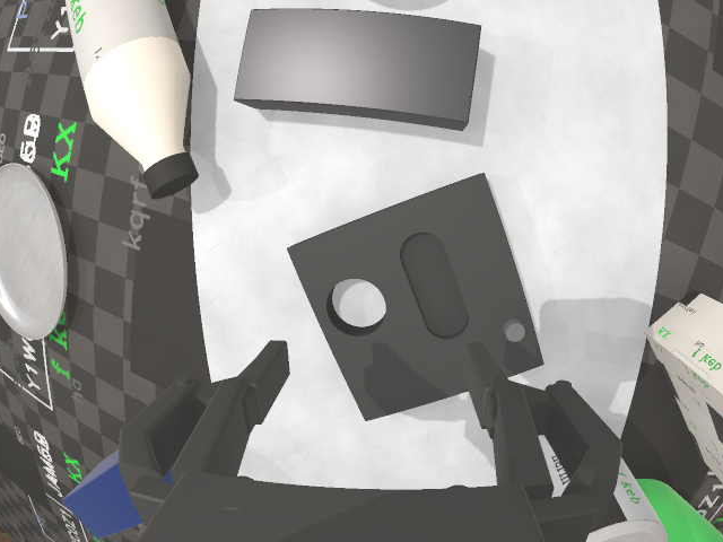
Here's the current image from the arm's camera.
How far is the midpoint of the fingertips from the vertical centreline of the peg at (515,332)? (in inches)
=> 2.7 in
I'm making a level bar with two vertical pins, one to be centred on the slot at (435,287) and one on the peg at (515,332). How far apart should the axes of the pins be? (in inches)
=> 2.0 in
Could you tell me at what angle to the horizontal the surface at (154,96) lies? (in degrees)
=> 53 degrees
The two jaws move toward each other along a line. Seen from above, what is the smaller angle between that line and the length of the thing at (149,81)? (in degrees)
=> 65 degrees
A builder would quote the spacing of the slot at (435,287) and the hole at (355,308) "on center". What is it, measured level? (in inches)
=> 1.8 in
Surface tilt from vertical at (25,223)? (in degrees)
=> 90 degrees
